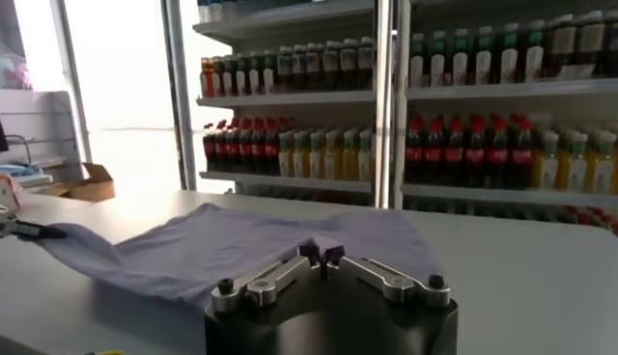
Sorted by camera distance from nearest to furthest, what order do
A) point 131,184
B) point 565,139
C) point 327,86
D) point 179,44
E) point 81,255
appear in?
point 81,255 → point 565,139 → point 327,86 → point 179,44 → point 131,184

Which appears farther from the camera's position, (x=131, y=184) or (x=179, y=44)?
(x=131, y=184)

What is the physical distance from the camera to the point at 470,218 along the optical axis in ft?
2.212

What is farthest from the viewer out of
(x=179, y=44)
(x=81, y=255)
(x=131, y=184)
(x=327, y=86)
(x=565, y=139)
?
(x=131, y=184)

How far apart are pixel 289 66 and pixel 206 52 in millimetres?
1049

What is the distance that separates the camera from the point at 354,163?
4.232 ft

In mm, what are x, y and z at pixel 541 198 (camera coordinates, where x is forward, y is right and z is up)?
(1027, 749, -63)

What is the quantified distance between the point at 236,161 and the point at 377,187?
716mm

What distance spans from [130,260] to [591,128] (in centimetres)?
140.1

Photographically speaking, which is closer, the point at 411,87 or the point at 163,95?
the point at 411,87

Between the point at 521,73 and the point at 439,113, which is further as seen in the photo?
the point at 439,113

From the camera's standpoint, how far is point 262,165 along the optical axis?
1.467m

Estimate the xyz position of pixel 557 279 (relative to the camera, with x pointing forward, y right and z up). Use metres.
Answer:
(0.441, 0.345, -0.141)

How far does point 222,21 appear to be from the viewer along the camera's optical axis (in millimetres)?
1434

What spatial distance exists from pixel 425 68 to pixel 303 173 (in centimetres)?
63.2

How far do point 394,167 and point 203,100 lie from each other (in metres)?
0.951

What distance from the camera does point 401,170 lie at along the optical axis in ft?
3.927

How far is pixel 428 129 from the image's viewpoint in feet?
3.914

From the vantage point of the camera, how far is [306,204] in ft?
2.629

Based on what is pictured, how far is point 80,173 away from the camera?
9.686 ft

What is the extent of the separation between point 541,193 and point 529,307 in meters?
0.805

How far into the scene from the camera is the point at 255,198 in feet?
2.875

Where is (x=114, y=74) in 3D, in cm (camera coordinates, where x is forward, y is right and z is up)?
(250.6, -158.3, 83.3)
